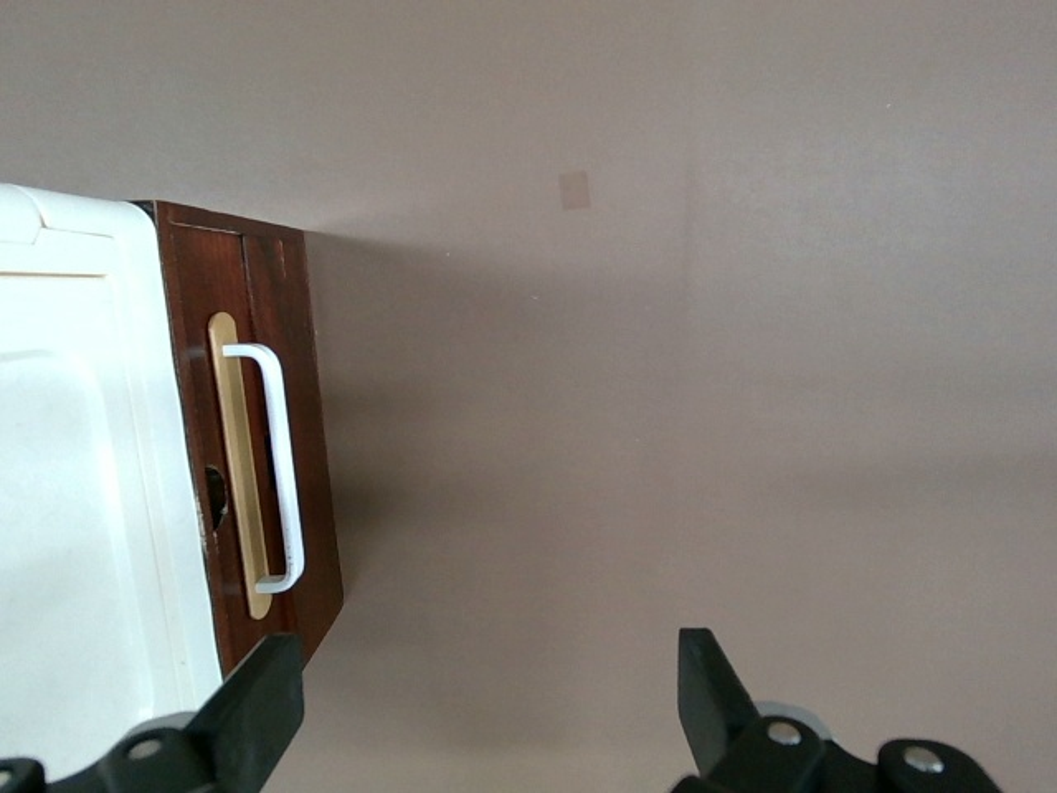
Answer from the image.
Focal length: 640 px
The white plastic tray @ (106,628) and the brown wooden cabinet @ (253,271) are 24.9 cm apart.
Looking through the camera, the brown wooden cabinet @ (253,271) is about 44.9 cm away.
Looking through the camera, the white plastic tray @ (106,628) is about 29.9 cm away.
